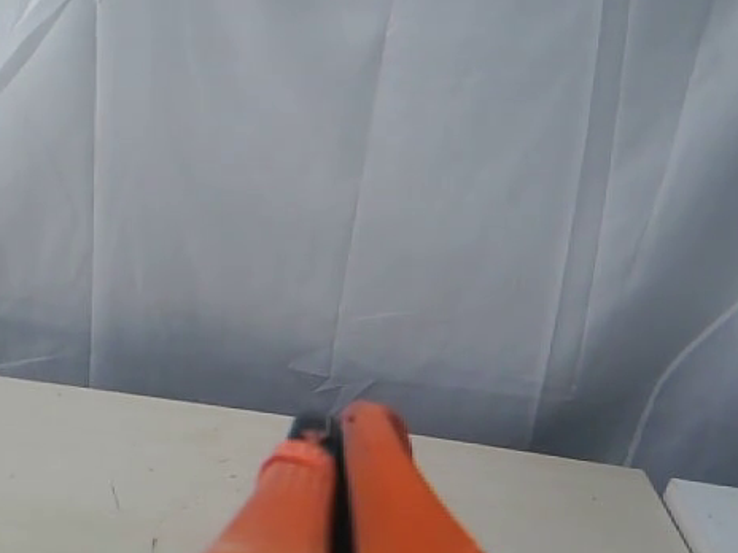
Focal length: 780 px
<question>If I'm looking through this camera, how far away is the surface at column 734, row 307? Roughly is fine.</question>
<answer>78 cm</answer>
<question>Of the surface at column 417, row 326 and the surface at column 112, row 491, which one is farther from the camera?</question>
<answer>The surface at column 417, row 326</answer>
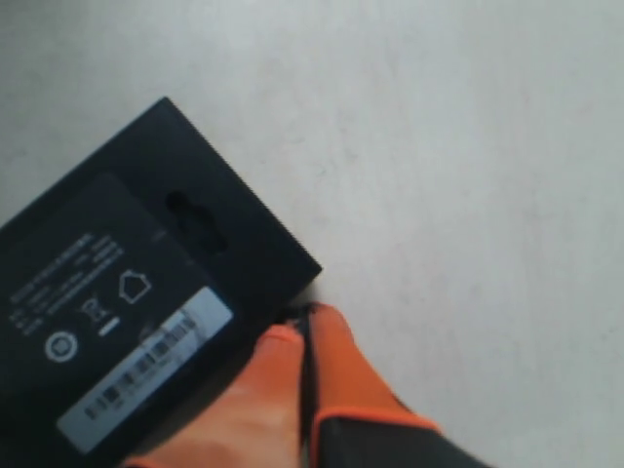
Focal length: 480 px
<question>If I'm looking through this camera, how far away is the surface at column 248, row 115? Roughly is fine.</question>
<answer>13 cm</answer>
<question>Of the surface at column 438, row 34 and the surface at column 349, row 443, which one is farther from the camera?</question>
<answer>The surface at column 438, row 34</answer>
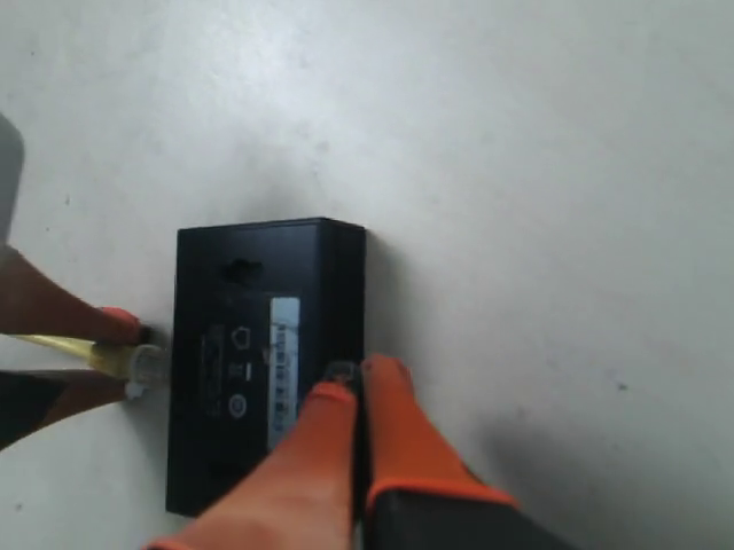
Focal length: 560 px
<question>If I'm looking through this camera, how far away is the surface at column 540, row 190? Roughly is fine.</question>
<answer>13 cm</answer>
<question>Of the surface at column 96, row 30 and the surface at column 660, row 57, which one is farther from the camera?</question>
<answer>The surface at column 96, row 30</answer>
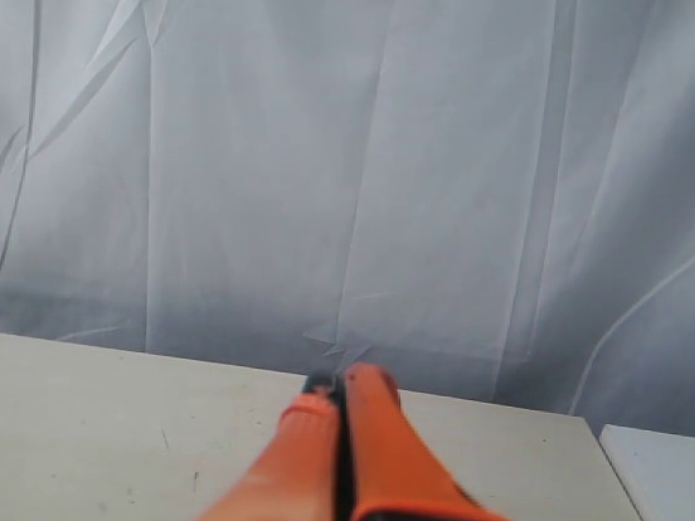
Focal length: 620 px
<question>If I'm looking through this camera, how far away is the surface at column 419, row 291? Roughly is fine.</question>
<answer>78 cm</answer>
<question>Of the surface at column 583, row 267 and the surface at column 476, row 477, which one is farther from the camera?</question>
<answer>The surface at column 583, row 267</answer>
